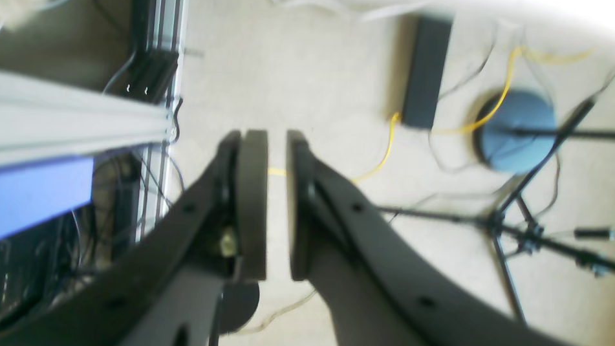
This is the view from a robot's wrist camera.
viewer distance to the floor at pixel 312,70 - 84.4 centimeters.
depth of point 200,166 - 81.8 centimeters.
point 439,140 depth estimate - 94.5 centimeters.
